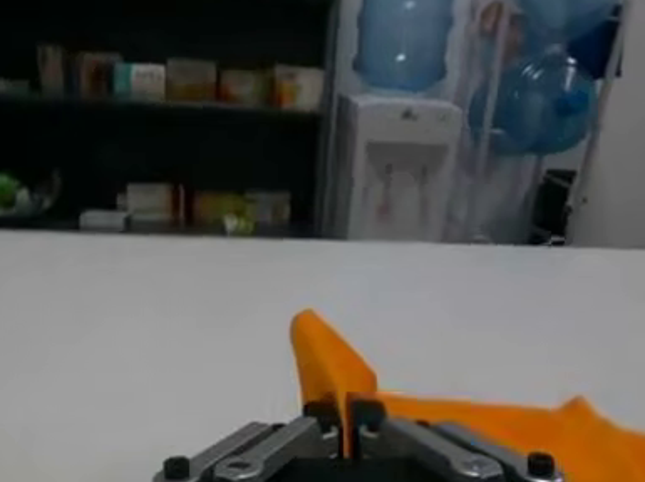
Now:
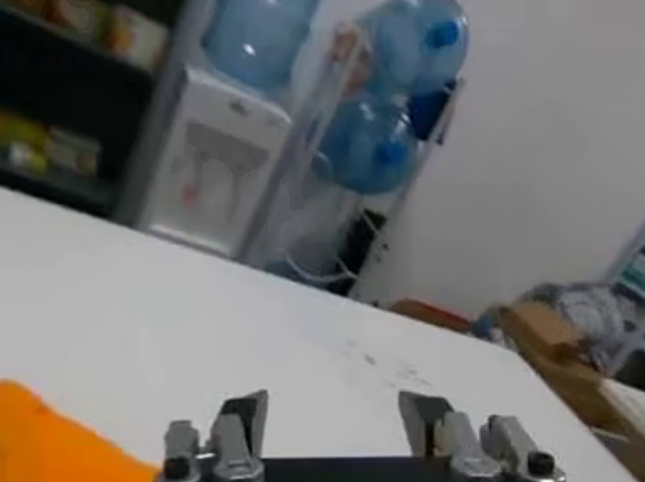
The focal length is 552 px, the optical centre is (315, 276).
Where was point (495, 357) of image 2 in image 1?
out of view
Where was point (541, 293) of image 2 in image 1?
out of view
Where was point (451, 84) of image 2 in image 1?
[615, 10]
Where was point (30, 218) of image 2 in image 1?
[340, 256]
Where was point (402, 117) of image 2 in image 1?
[569, 62]
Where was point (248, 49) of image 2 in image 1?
[400, 58]
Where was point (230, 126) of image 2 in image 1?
[406, 134]
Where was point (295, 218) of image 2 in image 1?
[479, 202]
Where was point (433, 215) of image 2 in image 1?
[622, 152]
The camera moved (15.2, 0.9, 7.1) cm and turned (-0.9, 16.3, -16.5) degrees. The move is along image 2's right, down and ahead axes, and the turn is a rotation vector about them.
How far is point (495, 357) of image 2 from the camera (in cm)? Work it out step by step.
Match in image 1: out of view, so can't triangulate
Depth by eye ≈ 83.0 cm
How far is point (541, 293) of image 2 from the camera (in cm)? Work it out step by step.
Match in image 1: out of view, so can't triangulate
Depth by eye ≈ 252.0 cm
